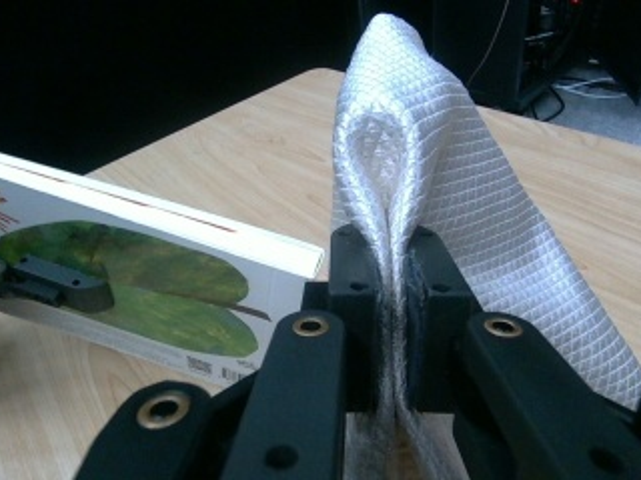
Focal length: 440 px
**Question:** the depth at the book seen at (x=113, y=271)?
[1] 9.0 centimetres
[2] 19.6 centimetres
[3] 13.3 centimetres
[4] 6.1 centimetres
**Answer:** [2] 19.6 centimetres

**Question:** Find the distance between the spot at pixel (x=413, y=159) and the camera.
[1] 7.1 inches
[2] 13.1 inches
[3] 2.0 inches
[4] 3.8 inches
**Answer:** [4] 3.8 inches

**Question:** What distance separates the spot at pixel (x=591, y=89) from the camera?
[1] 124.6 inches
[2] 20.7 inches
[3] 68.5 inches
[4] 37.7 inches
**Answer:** [3] 68.5 inches

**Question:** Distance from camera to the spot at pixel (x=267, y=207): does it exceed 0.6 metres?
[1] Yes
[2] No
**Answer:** [2] No

